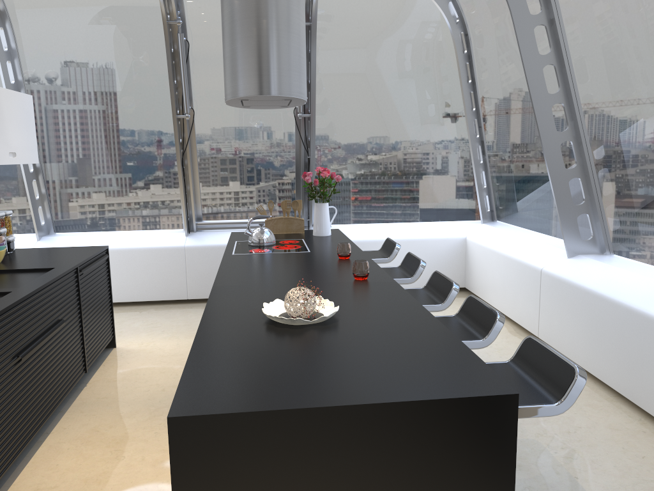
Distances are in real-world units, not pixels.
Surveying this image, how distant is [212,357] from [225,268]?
5.32ft

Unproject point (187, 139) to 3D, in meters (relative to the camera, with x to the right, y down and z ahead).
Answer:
(-1.42, -1.09, 5.78)

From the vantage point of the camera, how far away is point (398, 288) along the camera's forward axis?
9.78ft

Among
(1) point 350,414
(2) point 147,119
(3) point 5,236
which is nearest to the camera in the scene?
(1) point 350,414

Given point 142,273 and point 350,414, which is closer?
point 350,414

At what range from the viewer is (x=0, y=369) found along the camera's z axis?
267 cm

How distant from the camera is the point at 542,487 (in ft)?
8.71

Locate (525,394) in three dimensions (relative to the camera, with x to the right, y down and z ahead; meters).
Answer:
(0.68, 0.50, 1.93)

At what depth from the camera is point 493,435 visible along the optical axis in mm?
1670

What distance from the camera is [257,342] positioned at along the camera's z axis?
2150mm

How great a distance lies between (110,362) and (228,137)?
271 centimetres

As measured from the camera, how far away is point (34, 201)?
586cm

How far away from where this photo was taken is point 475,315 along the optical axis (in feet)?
8.78

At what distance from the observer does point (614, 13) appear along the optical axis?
11.6ft

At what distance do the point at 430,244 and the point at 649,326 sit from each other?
3.13 meters

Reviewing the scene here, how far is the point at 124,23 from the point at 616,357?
506 cm

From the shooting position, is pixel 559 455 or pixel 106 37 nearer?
pixel 559 455

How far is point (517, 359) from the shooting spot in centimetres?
219

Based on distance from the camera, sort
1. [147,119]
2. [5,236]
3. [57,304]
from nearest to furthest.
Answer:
[57,304], [5,236], [147,119]

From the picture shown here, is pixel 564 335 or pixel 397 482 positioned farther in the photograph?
pixel 564 335

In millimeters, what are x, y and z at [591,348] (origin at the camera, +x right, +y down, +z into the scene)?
(1793, 700, 3846)

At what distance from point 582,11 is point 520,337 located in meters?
2.55

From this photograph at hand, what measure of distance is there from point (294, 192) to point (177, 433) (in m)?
4.96
